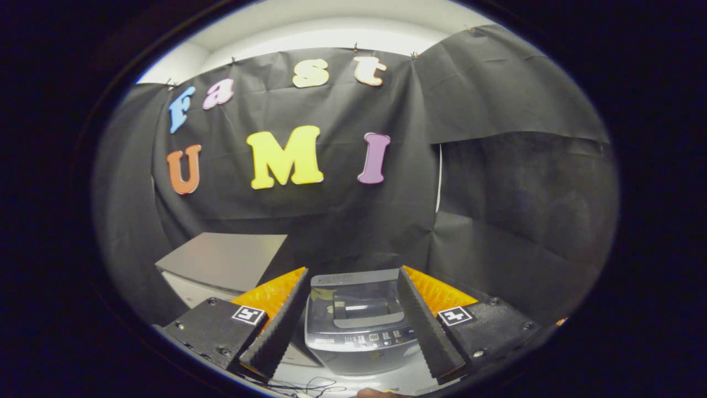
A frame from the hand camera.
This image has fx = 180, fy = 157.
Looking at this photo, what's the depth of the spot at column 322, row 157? 80.4 cm
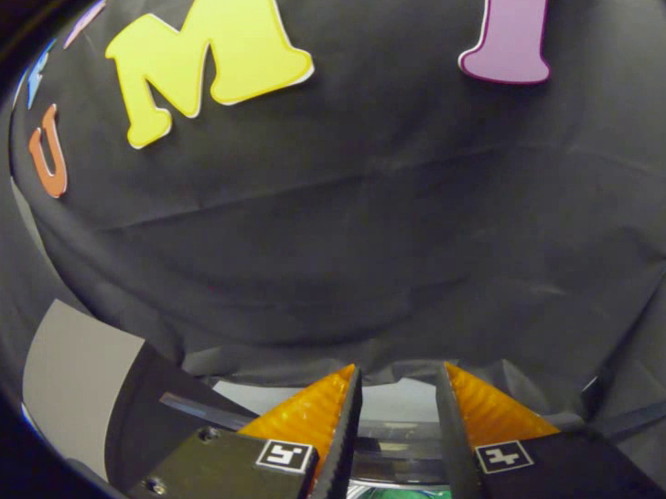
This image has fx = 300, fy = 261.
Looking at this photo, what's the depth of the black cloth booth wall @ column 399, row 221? 47.4 cm
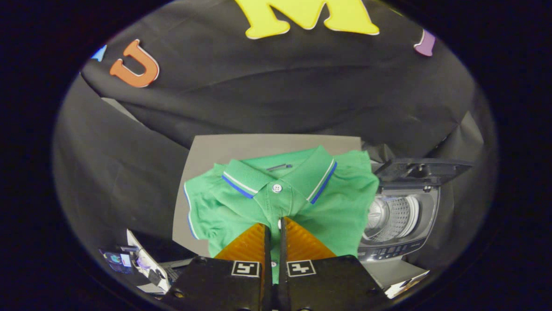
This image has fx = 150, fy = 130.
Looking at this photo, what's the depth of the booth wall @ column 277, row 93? 56.6 cm
